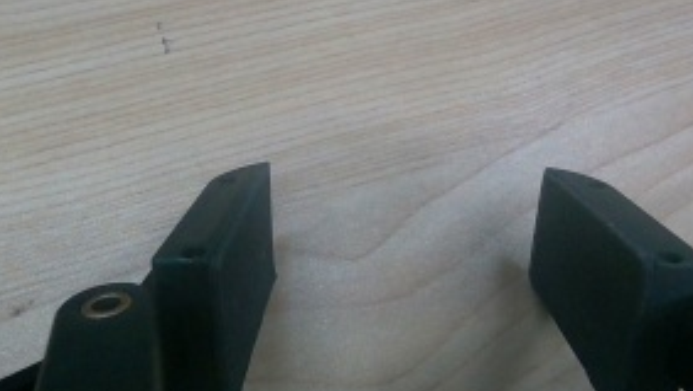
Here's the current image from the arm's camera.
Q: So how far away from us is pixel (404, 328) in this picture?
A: 10.3 cm from the camera.
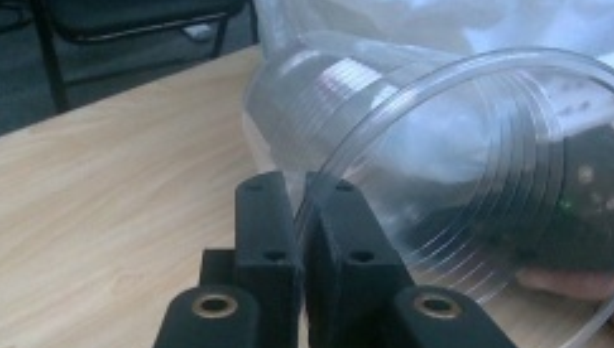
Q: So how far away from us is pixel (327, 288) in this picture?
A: 8.5 cm from the camera.
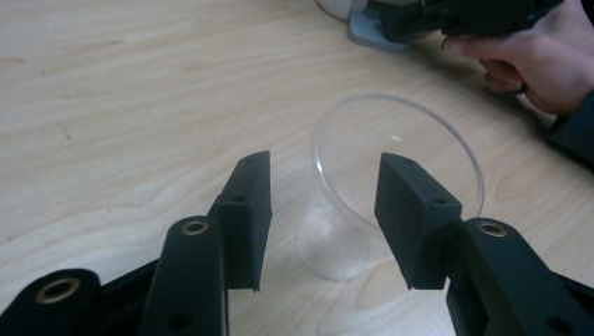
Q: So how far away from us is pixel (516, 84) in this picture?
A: 27.4 cm from the camera.
